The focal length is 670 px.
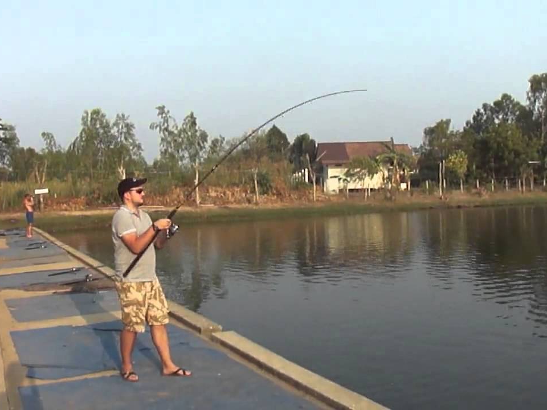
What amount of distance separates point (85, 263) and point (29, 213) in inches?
278

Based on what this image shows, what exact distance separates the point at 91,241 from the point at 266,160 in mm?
20314

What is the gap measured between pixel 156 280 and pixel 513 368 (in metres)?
4.50

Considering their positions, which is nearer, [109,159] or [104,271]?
[104,271]

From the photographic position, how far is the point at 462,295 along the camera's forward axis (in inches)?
457

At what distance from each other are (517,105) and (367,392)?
59394mm

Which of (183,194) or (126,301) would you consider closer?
(126,301)

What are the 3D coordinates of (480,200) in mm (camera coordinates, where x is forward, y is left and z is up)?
(41726, -12818, 301)

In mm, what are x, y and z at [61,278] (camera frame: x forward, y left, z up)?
(10950, 3501, -1221)

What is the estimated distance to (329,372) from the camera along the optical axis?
7.34 m

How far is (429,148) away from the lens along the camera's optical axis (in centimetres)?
5577

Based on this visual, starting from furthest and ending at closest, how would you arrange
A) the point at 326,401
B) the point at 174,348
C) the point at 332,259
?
the point at 332,259 → the point at 174,348 → the point at 326,401

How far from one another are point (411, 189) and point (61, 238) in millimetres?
26875

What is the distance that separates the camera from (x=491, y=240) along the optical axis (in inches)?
807

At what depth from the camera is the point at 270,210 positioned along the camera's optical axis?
35788mm

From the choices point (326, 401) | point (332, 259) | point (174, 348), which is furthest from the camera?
point (332, 259)

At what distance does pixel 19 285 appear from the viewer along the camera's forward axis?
10329 mm

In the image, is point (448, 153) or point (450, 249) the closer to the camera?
point (450, 249)

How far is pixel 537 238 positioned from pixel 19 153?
123 feet

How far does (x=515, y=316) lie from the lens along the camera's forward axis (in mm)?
9972

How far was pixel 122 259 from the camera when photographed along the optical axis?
4.92 m

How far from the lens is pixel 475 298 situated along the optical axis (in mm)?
11390

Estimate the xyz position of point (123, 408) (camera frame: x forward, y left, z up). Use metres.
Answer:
(4.52, 1.02, -1.39)
